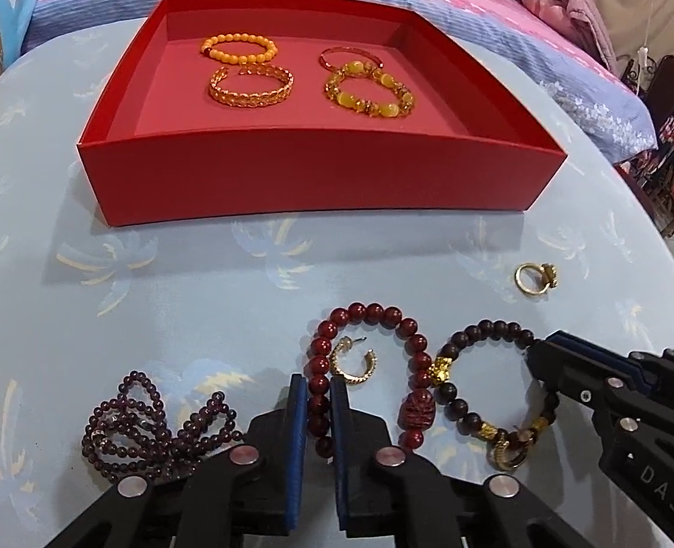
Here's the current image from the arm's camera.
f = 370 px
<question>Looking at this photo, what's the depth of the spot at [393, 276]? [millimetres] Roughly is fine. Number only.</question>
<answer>166</answer>
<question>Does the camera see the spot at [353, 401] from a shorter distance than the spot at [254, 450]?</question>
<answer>No.</answer>
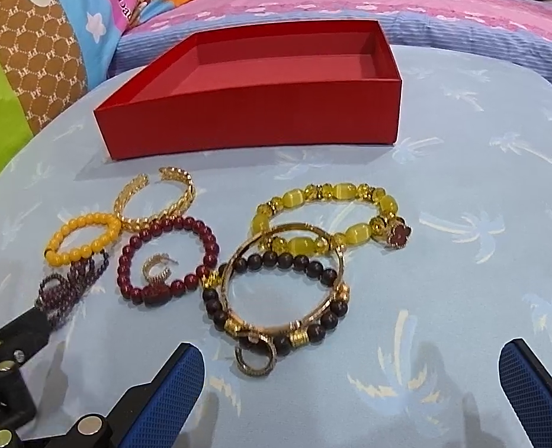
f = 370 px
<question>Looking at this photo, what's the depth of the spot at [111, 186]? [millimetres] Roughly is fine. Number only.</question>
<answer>271</answer>
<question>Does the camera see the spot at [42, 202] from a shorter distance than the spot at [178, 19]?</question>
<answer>Yes.</answer>
